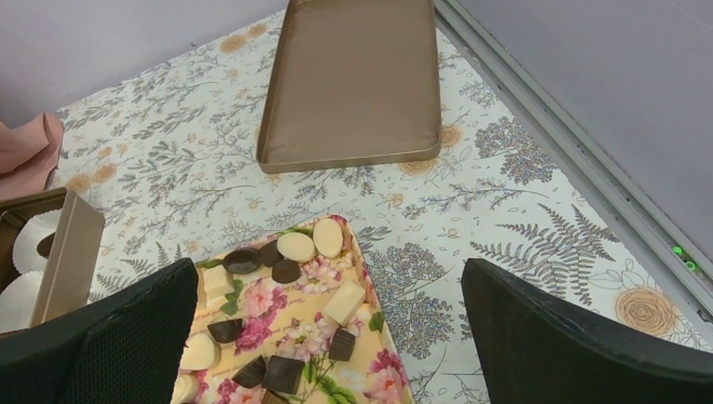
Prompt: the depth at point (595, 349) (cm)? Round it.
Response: Around 8 centimetres

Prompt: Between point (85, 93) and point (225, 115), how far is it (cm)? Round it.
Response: Around 26 centimetres

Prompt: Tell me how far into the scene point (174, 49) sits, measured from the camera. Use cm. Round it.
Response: Around 68 centimetres

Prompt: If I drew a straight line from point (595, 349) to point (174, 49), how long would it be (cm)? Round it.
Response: Around 72 centimetres

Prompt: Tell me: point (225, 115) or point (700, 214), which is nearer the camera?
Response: Point (700, 214)

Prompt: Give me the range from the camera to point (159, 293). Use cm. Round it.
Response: Around 11 centimetres

